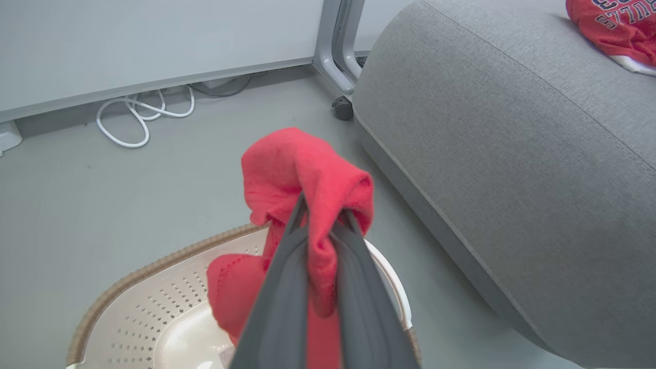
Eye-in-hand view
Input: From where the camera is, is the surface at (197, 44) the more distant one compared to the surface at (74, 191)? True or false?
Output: true
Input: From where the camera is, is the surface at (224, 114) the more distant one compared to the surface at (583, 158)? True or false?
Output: true
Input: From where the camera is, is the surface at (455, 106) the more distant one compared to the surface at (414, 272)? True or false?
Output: false
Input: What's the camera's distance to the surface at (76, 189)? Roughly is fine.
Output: 413 millimetres
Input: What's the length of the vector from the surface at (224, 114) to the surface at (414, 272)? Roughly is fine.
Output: 534 millimetres
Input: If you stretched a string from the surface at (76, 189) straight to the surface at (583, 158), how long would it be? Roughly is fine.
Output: 710 millimetres
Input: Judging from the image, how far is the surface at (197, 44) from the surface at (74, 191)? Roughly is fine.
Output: 348 millimetres
